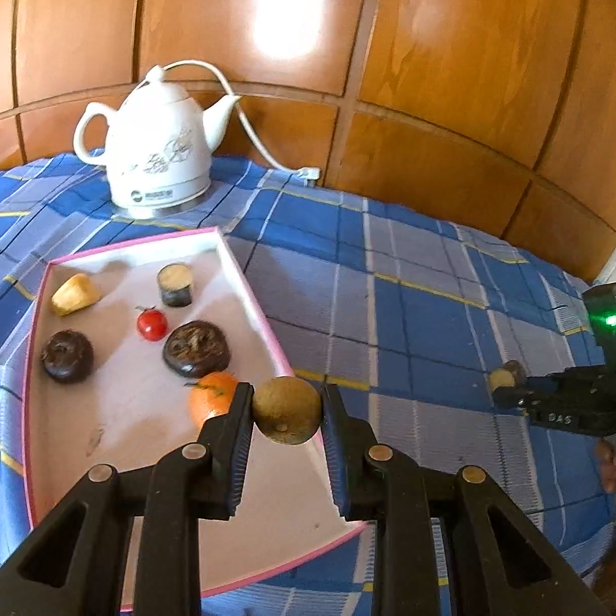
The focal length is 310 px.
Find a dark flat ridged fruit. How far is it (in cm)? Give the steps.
Location: (196, 348)
Endpoints: (163, 360), (226, 339)
Apparent size = √((226 − 163)² + (360 − 339)²) = 66 px
Physical size ≈ 4.9 cm
Distance = focal length × physical size / apparent size = 310 × 4.9 / 66 = 23.0 cm
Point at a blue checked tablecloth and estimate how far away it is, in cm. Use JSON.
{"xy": [414, 281], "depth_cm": 35.8}
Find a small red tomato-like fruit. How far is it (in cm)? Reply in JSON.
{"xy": [152, 325], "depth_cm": 22.6}
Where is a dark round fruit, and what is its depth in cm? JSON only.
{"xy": [67, 356], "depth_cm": 18.9}
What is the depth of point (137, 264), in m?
0.297
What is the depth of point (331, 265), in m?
0.347
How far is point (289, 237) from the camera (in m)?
0.371
